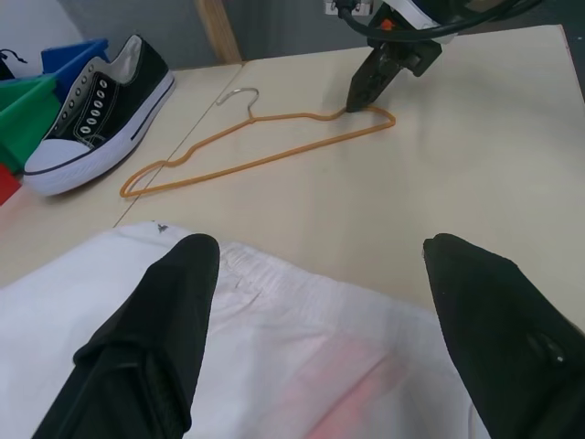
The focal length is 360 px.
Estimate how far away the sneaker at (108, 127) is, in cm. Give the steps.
True size ≈ 9.7 cm
Edge pixels: (66, 100), (136, 145)
Apparent size = √((136 − 66)² + (145 − 100)²) = 83 px
Distance from the camera = focal length × true size ÷ apparent size = 360 × 9.7 ÷ 83 = 42.1 cm
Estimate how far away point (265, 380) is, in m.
0.191
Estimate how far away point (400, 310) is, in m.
0.203
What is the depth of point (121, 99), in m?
0.448
